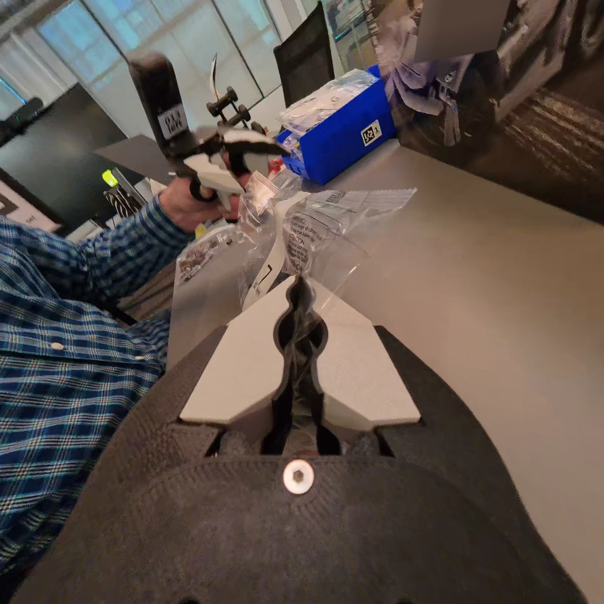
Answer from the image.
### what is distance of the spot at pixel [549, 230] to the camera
213 millimeters

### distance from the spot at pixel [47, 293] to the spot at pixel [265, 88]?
5532 millimeters

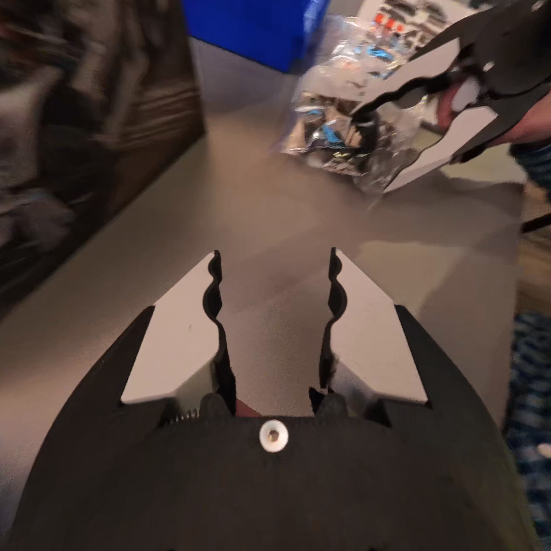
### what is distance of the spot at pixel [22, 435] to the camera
201 millimeters

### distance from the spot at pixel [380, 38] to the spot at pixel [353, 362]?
511 millimeters

